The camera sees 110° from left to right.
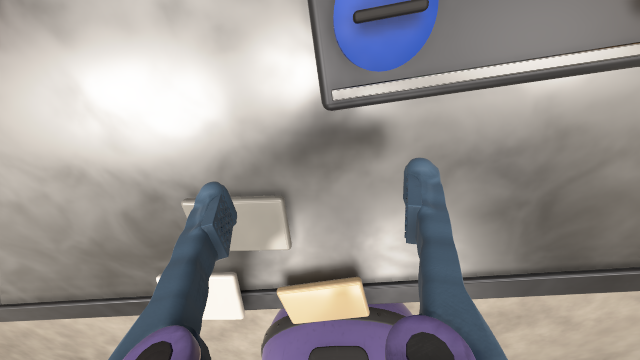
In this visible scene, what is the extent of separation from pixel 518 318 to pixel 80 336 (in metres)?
3.72

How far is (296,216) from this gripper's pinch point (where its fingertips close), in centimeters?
9.9

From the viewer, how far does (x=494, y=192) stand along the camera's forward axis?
0.671ft

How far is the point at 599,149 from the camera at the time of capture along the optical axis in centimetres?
18.1

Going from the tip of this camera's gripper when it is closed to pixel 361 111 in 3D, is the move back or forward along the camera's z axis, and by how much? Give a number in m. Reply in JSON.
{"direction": "forward", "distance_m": 0.040}

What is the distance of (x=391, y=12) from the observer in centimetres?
10.3

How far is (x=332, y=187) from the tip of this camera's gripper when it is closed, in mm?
75

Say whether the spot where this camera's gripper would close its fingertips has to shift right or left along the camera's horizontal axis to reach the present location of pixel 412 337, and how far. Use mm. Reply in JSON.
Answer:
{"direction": "right", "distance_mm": 24}

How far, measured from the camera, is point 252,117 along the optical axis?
0.18m

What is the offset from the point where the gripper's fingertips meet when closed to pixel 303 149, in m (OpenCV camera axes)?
(-0.011, -0.032, 0.057)

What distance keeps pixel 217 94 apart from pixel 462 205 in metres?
0.23

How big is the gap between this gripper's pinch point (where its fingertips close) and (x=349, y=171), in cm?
7.3

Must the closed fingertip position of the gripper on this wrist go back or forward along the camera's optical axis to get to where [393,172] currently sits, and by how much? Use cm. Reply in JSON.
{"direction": "forward", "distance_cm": 6.4}

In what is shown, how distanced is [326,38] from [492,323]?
2.35 m

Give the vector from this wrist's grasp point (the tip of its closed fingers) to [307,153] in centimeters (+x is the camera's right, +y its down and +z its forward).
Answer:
(-0.8, -2.9, 5.9)

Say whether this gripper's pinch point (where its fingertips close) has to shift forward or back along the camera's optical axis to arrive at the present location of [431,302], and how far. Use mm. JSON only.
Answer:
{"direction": "back", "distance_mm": 76}

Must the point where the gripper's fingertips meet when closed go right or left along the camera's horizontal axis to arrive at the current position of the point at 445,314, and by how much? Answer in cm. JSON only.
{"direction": "right", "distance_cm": 3.4}

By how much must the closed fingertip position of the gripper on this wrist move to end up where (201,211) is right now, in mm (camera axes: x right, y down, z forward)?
(-56, 10, -22)

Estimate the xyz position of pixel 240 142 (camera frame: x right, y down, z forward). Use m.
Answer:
(-0.067, -0.032, 0.192)

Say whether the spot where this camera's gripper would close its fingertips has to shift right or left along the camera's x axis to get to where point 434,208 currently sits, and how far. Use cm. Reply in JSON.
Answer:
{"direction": "right", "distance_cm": 4.9}
